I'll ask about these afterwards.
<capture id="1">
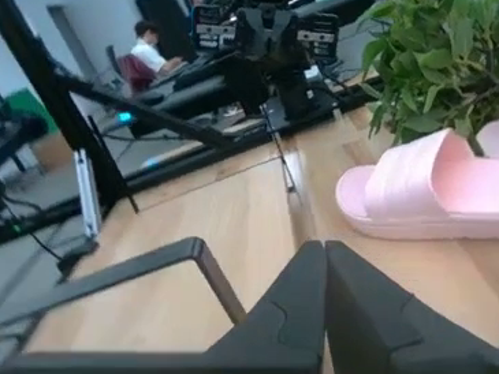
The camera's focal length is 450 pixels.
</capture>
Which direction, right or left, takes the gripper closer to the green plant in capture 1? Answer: Right.
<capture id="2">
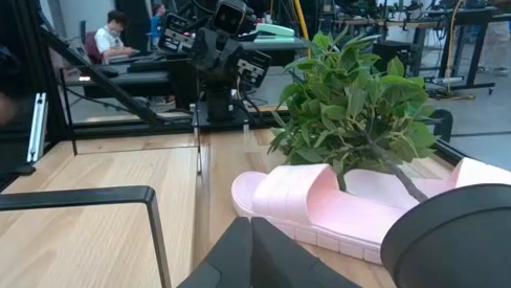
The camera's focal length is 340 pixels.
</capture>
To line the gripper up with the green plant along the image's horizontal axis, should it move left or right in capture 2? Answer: Right.
